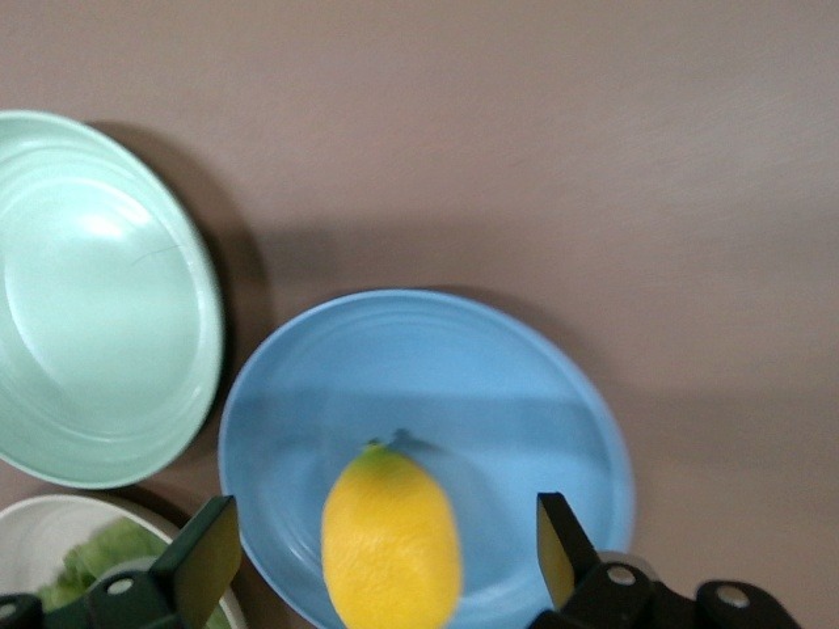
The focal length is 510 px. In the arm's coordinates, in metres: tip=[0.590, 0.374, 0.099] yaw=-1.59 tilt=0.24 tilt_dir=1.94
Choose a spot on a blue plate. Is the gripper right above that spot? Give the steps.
Blue plate: pixel (429, 372)
Going straight down, the gripper lands at: (437, 404)
Error right in the image ≈ -0.004 m
Error up in the image ≈ 0.016 m
Image right, in the arm's axes = (cos(yaw), sin(yaw)) = (cos(-1.59), sin(-1.59)) = (-0.019, -1.000)
Image up, in the arm's axes = (-sin(yaw), cos(yaw)) = (1.000, -0.019)
Move = error right · image right + error up · image up = -0.004 · (-0.019, -1.000) + 0.016 · (1.000, -0.019) = (0.016, 0.004) m
Target = tip + move = (0.590, 0.374) + (0.016, 0.004) = (0.606, 0.378) m
Distance to move = √(0.016² + 0.004²) = 0.016 m
Lined up (within 0.02 m)? 0.016 < 0.02, so yes
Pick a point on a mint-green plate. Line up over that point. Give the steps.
Mint-green plate: pixel (112, 313)
Going straight down, the gripper lands at: (437, 404)
Error right in the image ≈ -0.188 m
Error up in the image ≈ 0.037 m
Image right, in the arm's axes = (cos(yaw), sin(yaw)) = (cos(-1.59), sin(-1.59)) = (-0.019, -1.000)
Image up, in the arm's axes = (-sin(yaw), cos(yaw)) = (1.000, -0.019)
Move = error right · image right + error up · image up = -0.188 · (-0.019, -1.000) + 0.037 · (1.000, -0.019) = (0.041, 0.187) m
Target = tip + move = (0.590, 0.374) + (0.041, 0.187) = (0.631, 0.561) m
Distance to move = √(0.041² + 0.187²) = 0.191 m
Lined up to begin with (within 0.02 m)? 0.191 ≥ 0.02, so no
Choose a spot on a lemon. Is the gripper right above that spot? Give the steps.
Lemon: pixel (388, 537)
Going straight down, the gripper lands at: (437, 404)
Error right in the image ≈ -0.012 m
Error up in the image ≈ -0.042 m
Image right, in the arm's axes = (cos(yaw), sin(yaw)) = (cos(-1.59), sin(-1.59)) = (-0.019, -1.000)
Image up, in the arm's axes = (-sin(yaw), cos(yaw)) = (1.000, -0.019)
Move = error right · image right + error up · image up = -0.012 · (-0.019, -1.000) + (-0.042) · (1.000, -0.019) = (-0.042, 0.013) m
Target = tip + move = (0.590, 0.374) + (-0.042, 0.013) = (0.548, 0.387) m
Distance to move = √((-0.042)² + 0.013²) = 0.044 m
Lined up (within 0.02 m)? 0.044 ≥ 0.02, so no
